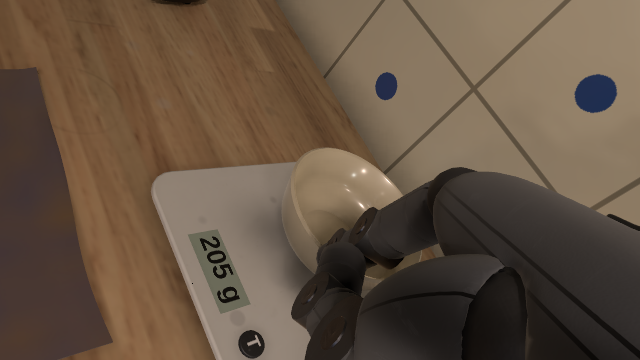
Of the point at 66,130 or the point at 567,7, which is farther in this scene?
the point at 567,7

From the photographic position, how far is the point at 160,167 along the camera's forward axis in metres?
0.372

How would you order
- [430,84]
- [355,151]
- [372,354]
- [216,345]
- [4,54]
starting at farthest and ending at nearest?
[355,151], [430,84], [4,54], [216,345], [372,354]

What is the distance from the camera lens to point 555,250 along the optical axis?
3.08 inches

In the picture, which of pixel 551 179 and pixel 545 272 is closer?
pixel 545 272

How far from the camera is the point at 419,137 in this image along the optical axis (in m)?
0.505

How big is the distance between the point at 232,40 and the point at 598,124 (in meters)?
0.375

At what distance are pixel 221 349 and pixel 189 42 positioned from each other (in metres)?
0.323

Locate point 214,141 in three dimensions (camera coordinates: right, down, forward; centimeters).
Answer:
(-9.4, -3.4, 42.2)

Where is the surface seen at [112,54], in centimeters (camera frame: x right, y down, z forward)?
(-18.3, -11.0, 41.7)

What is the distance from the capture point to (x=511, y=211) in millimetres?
96

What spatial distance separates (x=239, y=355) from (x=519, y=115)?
1.033 feet

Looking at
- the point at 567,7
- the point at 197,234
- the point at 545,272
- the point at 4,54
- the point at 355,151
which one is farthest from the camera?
the point at 355,151

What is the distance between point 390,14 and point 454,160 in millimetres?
176

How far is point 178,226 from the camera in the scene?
32.7cm

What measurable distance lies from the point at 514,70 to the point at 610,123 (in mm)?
93

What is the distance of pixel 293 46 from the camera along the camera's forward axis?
1.977ft

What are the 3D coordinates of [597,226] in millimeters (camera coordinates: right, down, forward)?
(48, 8, 81)

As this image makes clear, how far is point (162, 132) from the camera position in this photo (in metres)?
0.395

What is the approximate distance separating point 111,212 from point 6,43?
0.163 metres

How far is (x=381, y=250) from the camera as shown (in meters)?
0.164

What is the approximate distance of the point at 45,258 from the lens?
283 mm

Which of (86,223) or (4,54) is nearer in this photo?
(86,223)
